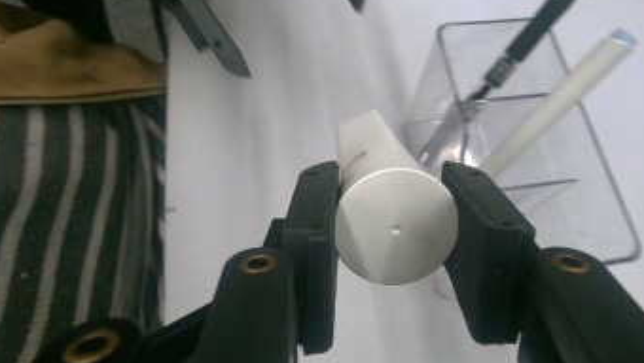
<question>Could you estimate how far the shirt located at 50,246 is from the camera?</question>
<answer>approx. 253 millimeters</answer>
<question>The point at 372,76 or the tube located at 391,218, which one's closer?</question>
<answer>the tube located at 391,218</answer>
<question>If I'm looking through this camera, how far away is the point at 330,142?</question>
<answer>approx. 290 millimeters</answer>
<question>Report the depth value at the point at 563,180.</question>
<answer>approx. 196 millimeters</answer>
